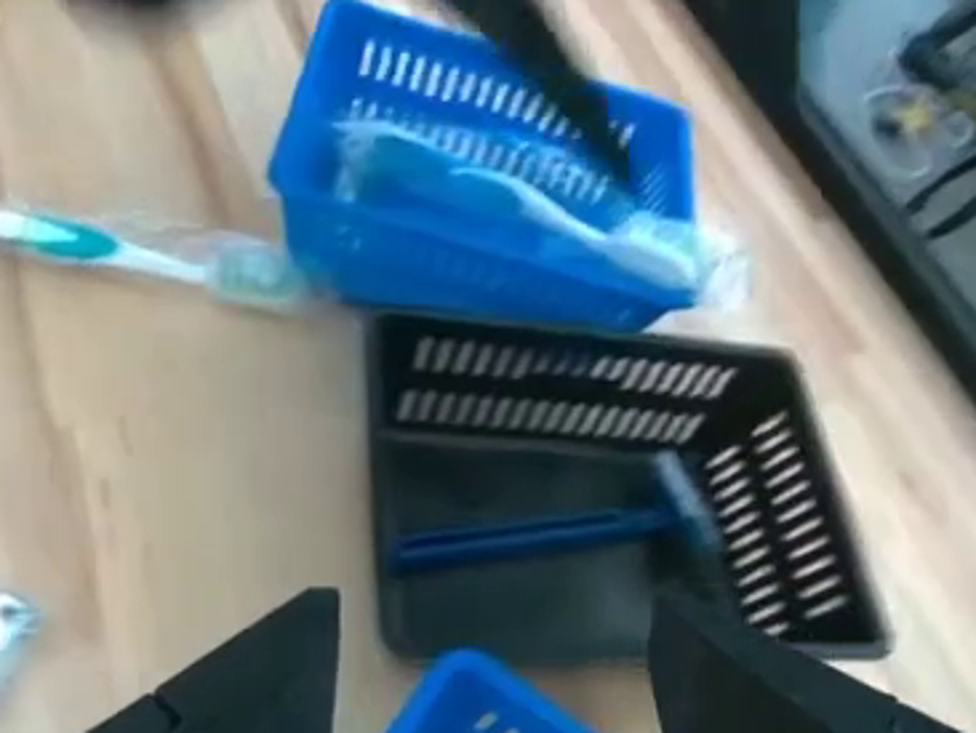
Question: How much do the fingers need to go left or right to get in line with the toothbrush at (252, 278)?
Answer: Close to 78 millimetres to the left.

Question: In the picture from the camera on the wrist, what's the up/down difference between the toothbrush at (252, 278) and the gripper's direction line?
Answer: You need 10 millimetres up.

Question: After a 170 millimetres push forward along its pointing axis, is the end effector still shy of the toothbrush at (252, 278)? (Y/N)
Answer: Y.

